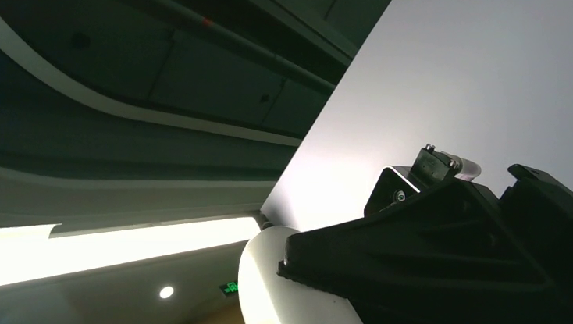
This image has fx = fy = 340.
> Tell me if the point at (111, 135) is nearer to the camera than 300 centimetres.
Yes
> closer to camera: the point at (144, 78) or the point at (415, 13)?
The point at (415, 13) is nearer.
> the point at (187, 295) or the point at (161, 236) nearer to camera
That's the point at (161, 236).
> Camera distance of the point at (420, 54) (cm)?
The depth is 69 centimetres.
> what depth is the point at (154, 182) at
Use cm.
I'd say 227 centimetres.
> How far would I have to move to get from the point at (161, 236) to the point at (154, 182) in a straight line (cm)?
The distance is about 180 centimetres.
